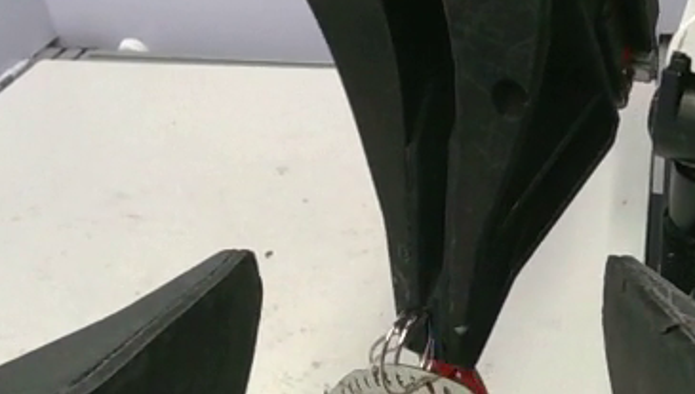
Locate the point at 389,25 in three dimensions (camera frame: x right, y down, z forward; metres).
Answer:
(0.009, -0.036, 0.172)

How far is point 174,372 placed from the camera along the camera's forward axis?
111 millimetres

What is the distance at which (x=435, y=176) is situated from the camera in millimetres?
197

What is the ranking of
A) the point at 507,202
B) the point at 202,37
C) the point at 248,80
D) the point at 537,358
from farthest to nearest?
1. the point at 202,37
2. the point at 248,80
3. the point at 537,358
4. the point at 507,202

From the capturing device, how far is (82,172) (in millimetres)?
807

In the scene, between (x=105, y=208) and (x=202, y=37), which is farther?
(x=202, y=37)

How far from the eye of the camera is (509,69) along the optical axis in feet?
0.54

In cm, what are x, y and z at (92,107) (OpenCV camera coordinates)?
(-26.4, -9.5, 90.8)

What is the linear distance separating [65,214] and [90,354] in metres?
0.69

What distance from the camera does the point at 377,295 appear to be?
60.6 cm

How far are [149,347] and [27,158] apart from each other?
0.79 m

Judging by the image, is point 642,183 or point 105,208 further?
point 105,208

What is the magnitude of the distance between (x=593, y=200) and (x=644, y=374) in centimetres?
56.1

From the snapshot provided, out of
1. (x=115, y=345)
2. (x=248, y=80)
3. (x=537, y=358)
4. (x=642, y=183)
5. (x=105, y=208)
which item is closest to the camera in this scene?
(x=115, y=345)

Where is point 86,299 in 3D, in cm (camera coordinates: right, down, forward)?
(-19.4, 7.7, 65.7)

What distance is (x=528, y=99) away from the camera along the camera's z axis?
6.55 inches

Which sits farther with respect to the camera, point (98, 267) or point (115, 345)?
point (98, 267)

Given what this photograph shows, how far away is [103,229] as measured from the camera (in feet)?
2.38

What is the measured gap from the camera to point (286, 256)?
65.7 cm

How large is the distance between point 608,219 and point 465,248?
47.0cm

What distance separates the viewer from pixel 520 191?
0.629ft

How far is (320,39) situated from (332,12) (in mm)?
797

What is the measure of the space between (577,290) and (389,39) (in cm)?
44.0
